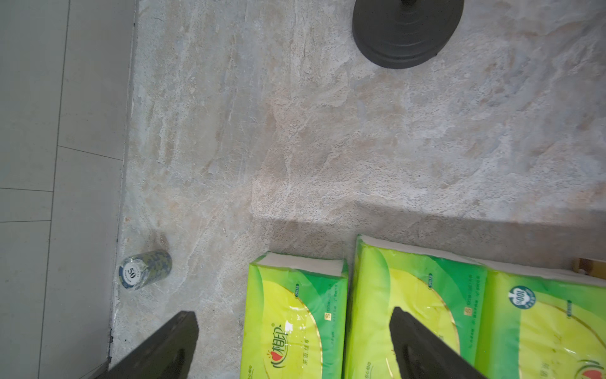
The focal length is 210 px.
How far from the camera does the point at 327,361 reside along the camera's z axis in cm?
18.2

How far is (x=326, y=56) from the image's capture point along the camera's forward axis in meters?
0.256

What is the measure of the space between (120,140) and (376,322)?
17.77 inches

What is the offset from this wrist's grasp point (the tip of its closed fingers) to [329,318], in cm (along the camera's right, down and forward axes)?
(3.0, 4.5, 8.7)

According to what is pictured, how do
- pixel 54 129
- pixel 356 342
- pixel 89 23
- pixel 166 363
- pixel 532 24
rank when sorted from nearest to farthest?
pixel 166 363 → pixel 356 342 → pixel 532 24 → pixel 54 129 → pixel 89 23

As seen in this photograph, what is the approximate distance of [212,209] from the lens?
0.281m

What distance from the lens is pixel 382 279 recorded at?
0.175 m

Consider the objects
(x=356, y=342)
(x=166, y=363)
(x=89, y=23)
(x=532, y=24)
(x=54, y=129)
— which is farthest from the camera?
(x=89, y=23)

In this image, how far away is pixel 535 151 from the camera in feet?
0.692

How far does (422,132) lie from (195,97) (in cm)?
29.1

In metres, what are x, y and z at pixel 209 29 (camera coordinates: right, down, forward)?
(-0.117, -0.218, 0.290)

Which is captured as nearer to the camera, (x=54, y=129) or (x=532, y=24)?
(x=532, y=24)

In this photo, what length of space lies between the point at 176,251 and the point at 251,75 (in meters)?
0.243

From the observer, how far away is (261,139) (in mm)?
270

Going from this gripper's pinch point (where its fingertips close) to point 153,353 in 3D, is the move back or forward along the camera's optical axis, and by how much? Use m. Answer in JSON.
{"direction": "back", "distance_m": 0.028}

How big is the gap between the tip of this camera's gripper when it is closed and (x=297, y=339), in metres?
0.112

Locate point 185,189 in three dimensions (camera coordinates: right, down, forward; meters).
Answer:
(-0.150, -0.013, 0.290)

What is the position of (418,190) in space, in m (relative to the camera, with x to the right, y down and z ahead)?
(0.135, -0.009, 0.232)

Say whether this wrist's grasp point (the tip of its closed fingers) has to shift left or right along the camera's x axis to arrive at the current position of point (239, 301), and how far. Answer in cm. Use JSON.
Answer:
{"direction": "left", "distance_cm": 7.0}

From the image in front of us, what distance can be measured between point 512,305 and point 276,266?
186 mm

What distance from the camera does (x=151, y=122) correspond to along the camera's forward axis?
30.4 centimetres

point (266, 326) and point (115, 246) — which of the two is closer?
point (266, 326)

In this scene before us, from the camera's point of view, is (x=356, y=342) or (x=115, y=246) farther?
(x=115, y=246)

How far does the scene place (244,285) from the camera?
10.55 inches

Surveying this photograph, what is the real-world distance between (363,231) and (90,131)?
0.415 metres

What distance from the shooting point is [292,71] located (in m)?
0.264

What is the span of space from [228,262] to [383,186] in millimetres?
209
